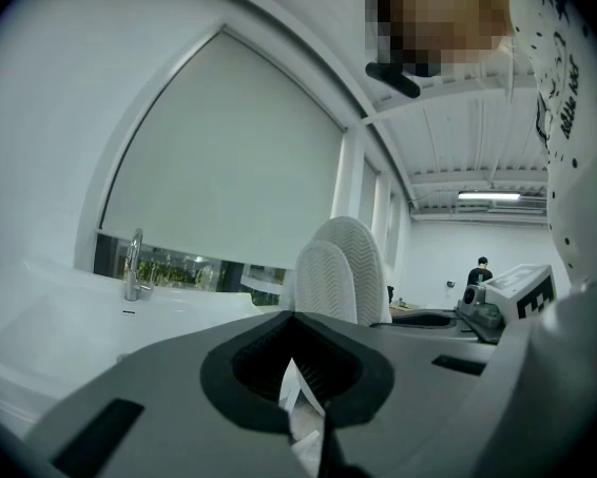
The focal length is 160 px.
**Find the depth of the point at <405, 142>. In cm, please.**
187.5

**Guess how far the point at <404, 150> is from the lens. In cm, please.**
202.4

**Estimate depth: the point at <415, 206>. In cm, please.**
333.8

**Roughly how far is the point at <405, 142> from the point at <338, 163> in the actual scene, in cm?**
137.8

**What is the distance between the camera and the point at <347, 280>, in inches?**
5.7

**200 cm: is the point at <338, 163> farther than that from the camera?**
no

